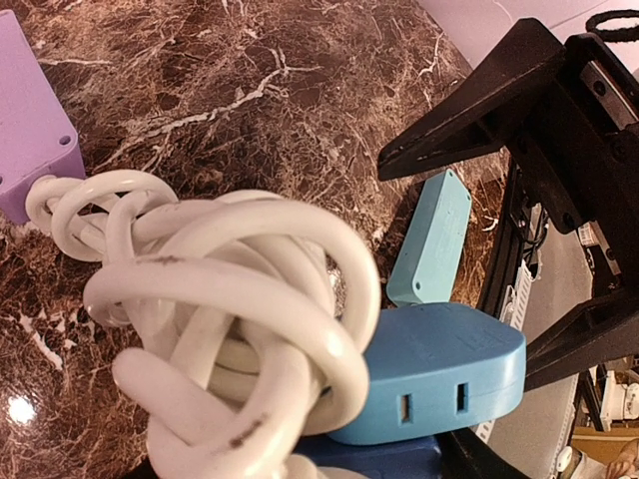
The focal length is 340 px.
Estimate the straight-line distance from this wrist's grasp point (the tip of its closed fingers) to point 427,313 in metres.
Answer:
0.045

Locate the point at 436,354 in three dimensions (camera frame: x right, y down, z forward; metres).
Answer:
(0.028, 0.025, 0.070)

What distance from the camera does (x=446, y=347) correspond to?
72mm

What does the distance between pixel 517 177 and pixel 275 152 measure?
1.442 ft

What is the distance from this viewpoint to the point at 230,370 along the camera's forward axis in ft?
0.199

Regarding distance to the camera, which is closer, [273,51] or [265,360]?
[265,360]

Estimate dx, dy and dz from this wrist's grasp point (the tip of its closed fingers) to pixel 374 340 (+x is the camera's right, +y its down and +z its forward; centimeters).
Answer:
(1.3, -2.9, -1.1)

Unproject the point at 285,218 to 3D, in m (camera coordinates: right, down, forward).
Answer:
(-0.005, -0.004, 0.063)

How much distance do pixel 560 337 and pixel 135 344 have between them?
21.3 cm

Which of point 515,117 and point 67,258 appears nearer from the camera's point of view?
point 515,117

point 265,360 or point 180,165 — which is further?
point 180,165

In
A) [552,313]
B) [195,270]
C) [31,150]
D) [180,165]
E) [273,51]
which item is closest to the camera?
[195,270]

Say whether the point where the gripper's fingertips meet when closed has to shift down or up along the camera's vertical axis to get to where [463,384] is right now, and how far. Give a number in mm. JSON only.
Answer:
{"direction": "up", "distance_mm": 23}

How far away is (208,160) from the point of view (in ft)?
0.750

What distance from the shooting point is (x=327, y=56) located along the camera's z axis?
31.7cm

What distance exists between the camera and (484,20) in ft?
1.618

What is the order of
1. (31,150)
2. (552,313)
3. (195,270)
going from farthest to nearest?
(552,313), (31,150), (195,270)

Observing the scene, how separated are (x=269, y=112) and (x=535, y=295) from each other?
48.9 cm

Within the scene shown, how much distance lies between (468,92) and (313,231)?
0.073 m

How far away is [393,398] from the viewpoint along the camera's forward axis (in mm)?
63

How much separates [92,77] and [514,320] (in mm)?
544

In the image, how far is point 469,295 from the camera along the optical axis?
362 millimetres

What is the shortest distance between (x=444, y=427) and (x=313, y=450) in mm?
29

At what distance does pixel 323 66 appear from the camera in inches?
12.18

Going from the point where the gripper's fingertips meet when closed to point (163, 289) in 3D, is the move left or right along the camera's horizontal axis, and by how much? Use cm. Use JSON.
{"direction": "left", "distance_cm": 2.8}

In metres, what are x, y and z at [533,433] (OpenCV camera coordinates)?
(0.366, 0.316, 0.418)

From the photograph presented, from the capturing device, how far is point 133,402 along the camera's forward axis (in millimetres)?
170
